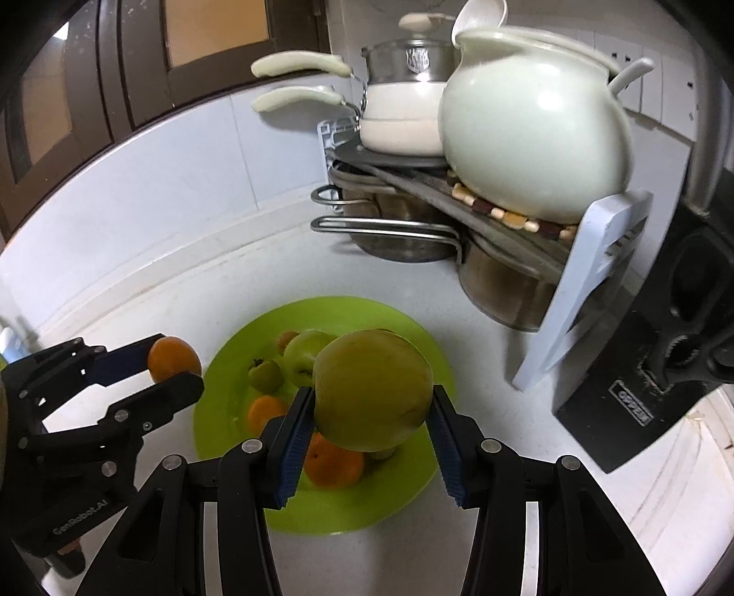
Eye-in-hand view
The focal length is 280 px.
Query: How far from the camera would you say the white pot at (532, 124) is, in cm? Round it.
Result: 11cm
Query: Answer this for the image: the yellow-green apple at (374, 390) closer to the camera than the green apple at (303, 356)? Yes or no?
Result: Yes
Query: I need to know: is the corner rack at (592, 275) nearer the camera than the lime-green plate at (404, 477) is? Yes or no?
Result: Yes
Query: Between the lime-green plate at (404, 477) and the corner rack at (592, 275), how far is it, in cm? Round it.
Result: 17cm
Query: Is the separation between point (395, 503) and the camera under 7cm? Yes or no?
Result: No
